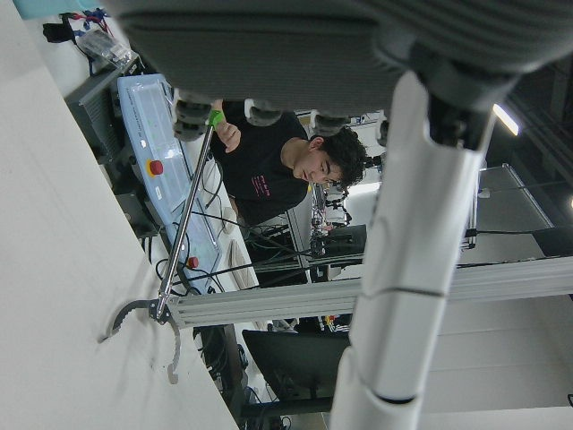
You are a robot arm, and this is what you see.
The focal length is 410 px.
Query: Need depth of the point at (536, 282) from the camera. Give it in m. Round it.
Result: 0.58 m
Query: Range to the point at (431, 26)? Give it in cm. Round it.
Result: 6 cm
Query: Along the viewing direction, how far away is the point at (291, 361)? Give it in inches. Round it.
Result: 49 in
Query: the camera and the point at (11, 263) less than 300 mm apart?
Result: no
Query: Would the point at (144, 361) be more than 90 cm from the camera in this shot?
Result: no
